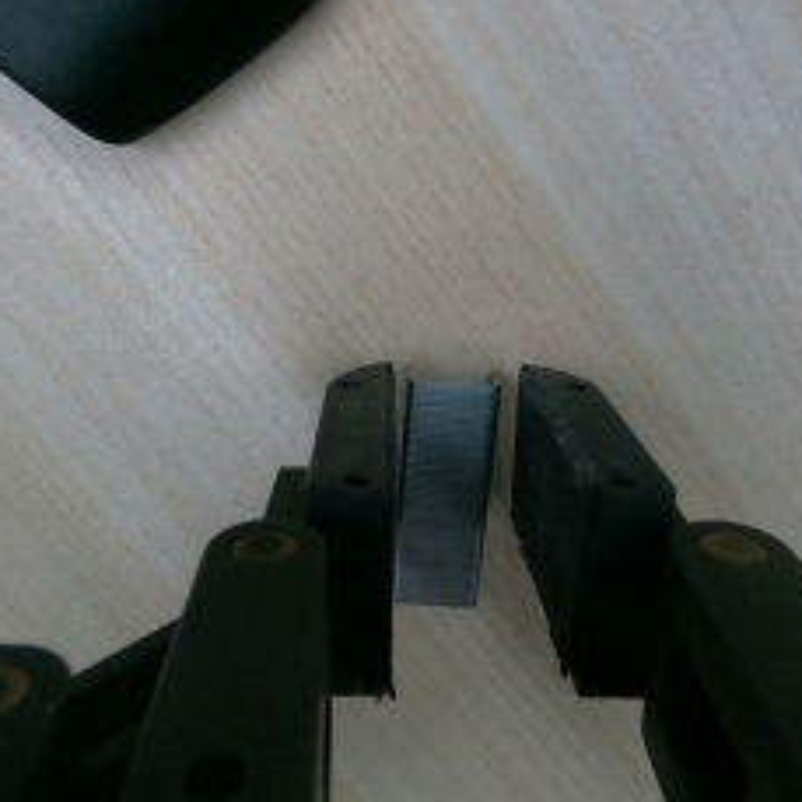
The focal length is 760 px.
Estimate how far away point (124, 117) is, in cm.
9.6
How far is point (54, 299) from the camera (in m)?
0.111
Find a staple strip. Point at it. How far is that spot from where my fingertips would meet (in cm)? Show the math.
Where the fingertips would meet: at (451, 425), depth: about 11.2 cm
Staple strip: at (450, 488), depth: about 9.4 cm
Ahead = object depth - fingertip depth = 9.4 - 11.2 = -1.8 cm
Right of the fingertips: about -0.2 cm
Down from the fingertips: about 0.7 cm
Total distance = sqrt(ahead^2 + right^2 + down^2) = sqrt((-1.8)^2 + (-0.2)^2 + 0.7^2) = 1.9 cm
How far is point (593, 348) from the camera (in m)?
0.112
